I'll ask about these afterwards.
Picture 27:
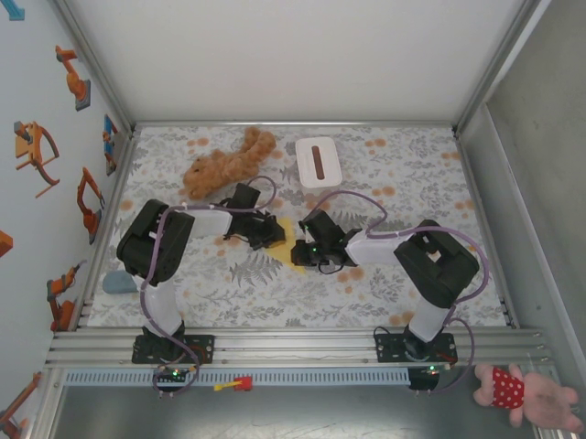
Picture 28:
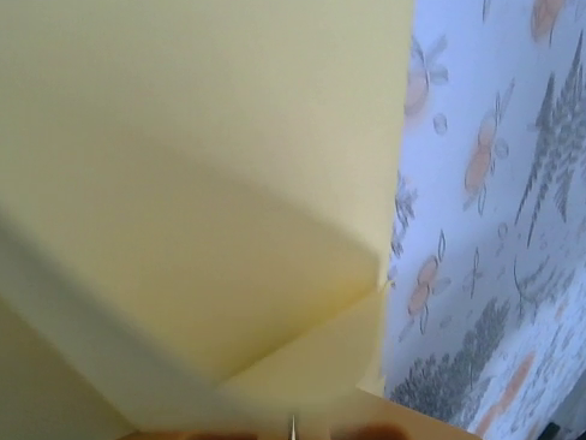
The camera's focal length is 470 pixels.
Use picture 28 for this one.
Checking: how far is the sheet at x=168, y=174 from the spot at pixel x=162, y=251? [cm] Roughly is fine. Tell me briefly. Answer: Just about 1 centimeter.
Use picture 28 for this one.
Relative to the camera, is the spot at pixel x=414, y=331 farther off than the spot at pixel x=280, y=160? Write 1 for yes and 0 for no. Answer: 1
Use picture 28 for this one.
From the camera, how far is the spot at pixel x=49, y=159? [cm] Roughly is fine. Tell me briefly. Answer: 5 centimeters from the camera.
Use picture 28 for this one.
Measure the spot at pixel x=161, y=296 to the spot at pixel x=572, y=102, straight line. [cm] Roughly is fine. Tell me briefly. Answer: Best guess: 16 centimeters.
